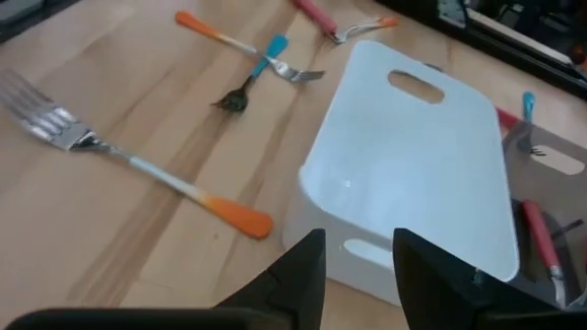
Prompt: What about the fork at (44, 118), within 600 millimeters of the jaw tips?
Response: Yep.

